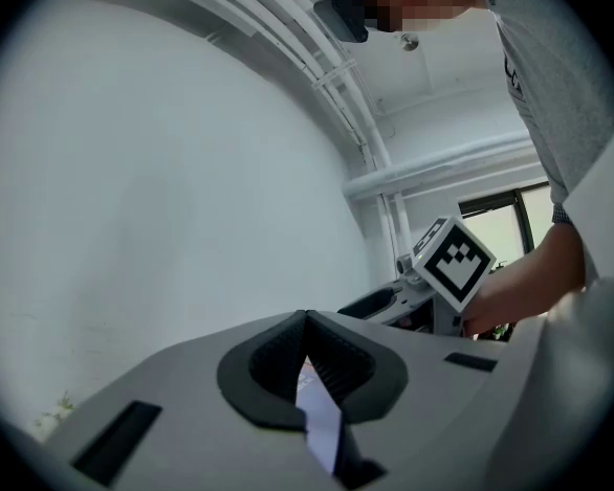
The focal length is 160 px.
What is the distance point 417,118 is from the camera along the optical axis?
1252mm

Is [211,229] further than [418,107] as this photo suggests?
No

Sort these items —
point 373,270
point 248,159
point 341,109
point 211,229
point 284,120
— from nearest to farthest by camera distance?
point 211,229, point 248,159, point 284,120, point 341,109, point 373,270

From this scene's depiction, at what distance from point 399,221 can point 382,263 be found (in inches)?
18.90

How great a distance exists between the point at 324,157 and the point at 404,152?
3.265 ft

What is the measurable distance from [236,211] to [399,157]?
5.744ft

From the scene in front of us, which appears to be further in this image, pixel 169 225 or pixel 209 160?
pixel 209 160

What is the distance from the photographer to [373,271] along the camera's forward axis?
5.494ft

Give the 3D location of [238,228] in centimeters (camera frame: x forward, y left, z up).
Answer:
(53.0, 24.4, 5.8)

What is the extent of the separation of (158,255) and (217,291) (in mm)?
198

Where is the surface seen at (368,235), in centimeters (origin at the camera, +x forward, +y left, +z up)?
(170.6, -68.7, 11.2)

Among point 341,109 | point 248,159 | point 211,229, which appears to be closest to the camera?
point 211,229

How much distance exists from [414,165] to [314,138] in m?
0.839

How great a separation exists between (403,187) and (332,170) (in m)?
0.704

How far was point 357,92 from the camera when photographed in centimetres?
98.5

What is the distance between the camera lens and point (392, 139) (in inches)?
56.96

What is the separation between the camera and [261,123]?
66.2 centimetres

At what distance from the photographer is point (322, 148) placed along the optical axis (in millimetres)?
1156

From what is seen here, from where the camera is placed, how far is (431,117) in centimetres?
116.0

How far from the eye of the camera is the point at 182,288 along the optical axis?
0.357 meters

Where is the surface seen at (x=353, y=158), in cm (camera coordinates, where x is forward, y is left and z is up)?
(161.9, -54.2, 99.1)

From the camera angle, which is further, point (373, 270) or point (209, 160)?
point (373, 270)

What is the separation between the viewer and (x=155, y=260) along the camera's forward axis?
30.5 cm
